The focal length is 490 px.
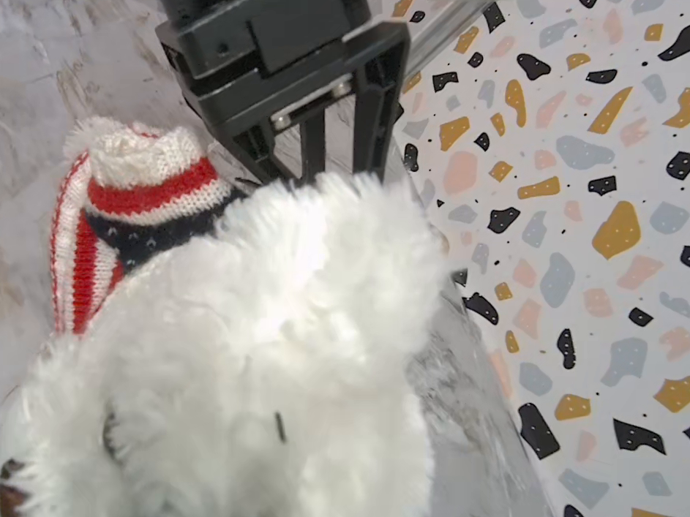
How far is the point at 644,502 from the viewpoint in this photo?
65.0cm

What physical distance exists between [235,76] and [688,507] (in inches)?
26.10

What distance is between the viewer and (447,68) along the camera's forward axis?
33.21 inches

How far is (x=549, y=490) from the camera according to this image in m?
0.702

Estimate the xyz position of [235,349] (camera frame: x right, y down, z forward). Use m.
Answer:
(-0.021, 0.016, 0.092)

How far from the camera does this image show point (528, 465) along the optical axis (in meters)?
0.667

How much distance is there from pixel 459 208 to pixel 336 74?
2.223 ft

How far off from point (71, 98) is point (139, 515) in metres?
0.422

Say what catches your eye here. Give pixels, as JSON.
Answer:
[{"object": "bear", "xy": [241, 358]}]

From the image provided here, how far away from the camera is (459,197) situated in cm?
81.0

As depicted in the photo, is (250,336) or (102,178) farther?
(102,178)

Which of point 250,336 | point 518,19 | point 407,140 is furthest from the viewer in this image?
point 407,140

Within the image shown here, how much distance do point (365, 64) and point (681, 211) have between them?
0.595m

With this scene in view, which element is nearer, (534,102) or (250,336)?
(250,336)

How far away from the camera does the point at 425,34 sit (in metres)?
0.835

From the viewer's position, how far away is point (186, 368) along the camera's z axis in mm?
88

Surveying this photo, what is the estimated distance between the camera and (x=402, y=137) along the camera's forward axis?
883mm

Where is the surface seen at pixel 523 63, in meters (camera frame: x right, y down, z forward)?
(0.236, -0.259, 0.772)
